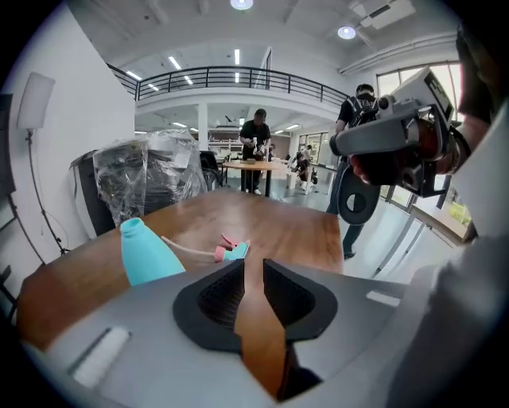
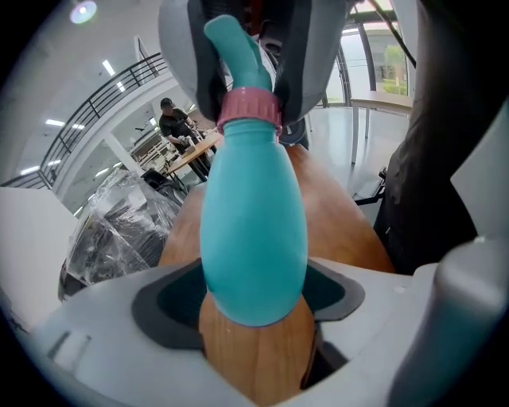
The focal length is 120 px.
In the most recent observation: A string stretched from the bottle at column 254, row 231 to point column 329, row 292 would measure 0.05 metres.
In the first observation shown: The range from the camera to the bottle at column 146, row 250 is 0.10 metres.
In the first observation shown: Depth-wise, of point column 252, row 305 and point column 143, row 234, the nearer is point column 143, row 234.
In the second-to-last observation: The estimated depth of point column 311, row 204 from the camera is 2.32 metres.
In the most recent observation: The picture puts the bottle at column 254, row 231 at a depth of 0.05 metres.
